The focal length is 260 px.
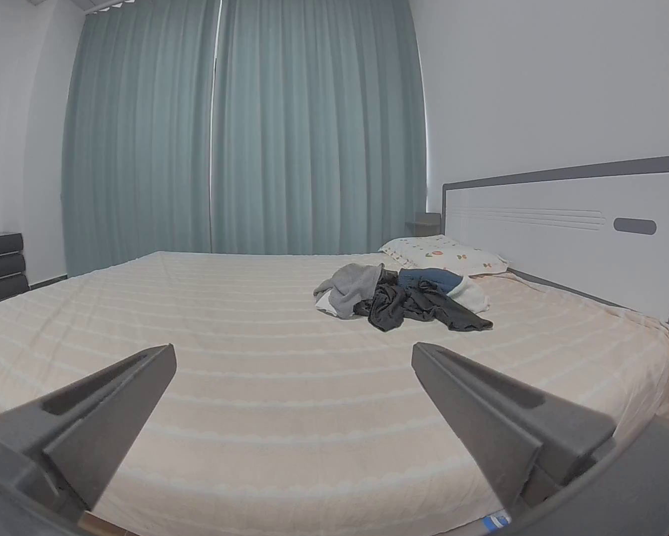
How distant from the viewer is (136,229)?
173.0 centimetres

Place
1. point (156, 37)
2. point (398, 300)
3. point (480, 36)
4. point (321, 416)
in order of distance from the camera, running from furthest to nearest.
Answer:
point (156, 37) > point (480, 36) > point (398, 300) > point (321, 416)

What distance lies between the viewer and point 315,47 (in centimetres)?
157.9

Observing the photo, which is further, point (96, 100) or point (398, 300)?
point (96, 100)

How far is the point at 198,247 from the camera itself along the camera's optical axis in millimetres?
1830

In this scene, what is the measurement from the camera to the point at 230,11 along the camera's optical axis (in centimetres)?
138.4

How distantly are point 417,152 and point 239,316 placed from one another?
6.061 feet

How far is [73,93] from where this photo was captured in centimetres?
131.6

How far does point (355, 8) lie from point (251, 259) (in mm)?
2236

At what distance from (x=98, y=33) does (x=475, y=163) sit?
3.528 m

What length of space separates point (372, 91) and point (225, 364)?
206.4cm

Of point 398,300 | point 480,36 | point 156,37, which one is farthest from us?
point 156,37

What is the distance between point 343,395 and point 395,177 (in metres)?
1.812

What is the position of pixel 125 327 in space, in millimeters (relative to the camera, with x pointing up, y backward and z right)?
(-177, -533, -524)

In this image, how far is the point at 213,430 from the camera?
32.2 centimetres

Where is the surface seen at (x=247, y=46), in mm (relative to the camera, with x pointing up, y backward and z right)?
(1744, -1495, -642)

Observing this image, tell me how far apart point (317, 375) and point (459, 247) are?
1034 mm

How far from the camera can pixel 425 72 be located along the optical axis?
5.476 ft

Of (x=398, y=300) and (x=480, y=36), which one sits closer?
(x=398, y=300)

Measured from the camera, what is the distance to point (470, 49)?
1099 millimetres

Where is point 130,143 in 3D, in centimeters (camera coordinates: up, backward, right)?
(98.8, -155.4, -167.3)

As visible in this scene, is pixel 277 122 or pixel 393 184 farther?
pixel 393 184

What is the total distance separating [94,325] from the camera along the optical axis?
505mm
